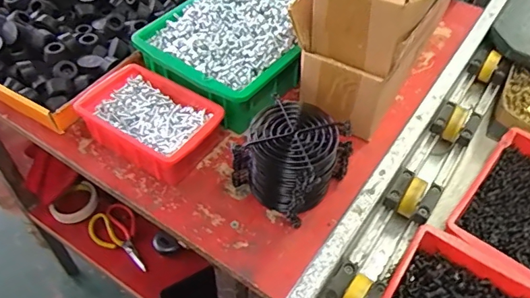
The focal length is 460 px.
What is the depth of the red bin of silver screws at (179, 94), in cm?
53.4
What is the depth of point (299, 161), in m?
0.44
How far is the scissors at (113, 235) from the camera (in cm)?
93.3
